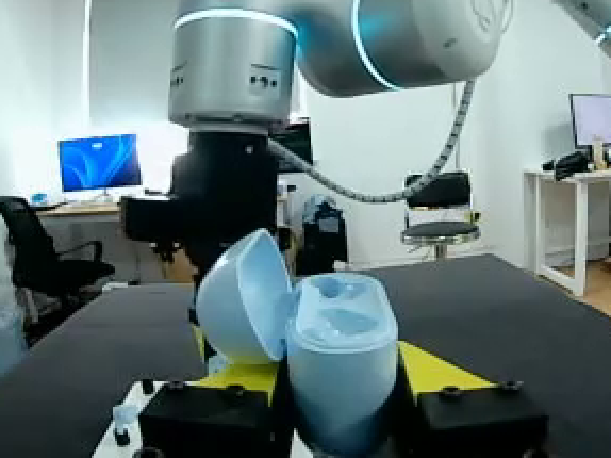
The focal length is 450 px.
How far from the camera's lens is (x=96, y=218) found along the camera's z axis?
2.238 m

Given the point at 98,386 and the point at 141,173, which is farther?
the point at 141,173

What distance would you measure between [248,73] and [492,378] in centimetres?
31.7

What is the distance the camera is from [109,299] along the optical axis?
0.670 metres

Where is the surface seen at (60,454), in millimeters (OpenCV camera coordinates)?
(-188, 177, 276)

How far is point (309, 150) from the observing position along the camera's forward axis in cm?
270.9

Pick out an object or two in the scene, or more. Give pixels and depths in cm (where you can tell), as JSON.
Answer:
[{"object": "open lid", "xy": [241, 299]}, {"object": "case", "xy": [322, 361], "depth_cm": 9.8}]

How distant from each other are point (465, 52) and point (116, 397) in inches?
16.41

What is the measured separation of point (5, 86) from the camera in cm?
224.8

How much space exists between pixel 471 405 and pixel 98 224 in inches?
117.86

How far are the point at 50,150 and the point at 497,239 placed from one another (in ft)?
10.367

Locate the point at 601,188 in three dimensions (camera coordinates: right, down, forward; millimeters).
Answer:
(2174, -246, 2787)

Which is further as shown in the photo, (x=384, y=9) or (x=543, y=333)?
(x=543, y=333)

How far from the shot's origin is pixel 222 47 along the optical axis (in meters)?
0.288

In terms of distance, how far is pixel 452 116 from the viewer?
275.9cm

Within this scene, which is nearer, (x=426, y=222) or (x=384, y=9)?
(x=384, y=9)

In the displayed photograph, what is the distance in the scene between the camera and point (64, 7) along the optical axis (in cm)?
270.4

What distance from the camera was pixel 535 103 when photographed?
2657 mm
